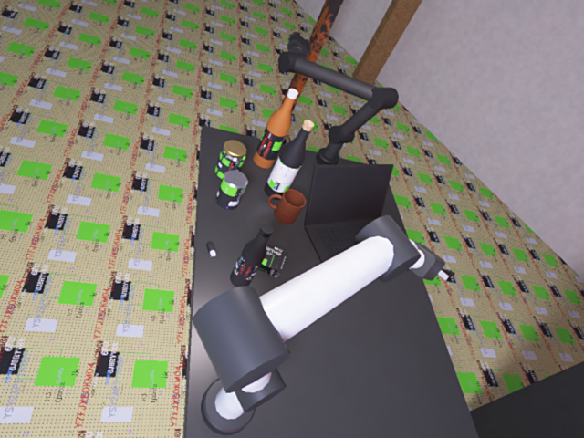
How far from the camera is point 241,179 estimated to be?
48.28 inches

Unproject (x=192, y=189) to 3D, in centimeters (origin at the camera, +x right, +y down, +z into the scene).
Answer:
(-59.1, -17.8, 244.6)

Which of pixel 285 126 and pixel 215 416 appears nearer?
pixel 215 416

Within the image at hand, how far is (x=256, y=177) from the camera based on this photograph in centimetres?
142.3

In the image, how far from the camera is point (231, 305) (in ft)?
1.596

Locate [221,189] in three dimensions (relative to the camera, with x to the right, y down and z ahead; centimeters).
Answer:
(-21.3, -9.0, 123.1)

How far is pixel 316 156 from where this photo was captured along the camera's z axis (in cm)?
161.7

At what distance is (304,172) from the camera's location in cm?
154.0

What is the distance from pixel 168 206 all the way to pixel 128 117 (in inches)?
29.91

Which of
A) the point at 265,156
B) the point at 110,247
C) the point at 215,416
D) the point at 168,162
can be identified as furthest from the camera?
the point at 168,162

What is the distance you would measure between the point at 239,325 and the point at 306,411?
605mm

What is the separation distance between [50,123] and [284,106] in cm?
173.0

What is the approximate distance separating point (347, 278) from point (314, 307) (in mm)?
89

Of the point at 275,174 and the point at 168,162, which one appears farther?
the point at 168,162

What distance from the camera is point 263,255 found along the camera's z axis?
3.363ft

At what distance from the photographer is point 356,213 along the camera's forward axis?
4.733 ft

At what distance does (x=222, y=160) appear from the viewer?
4.269 feet
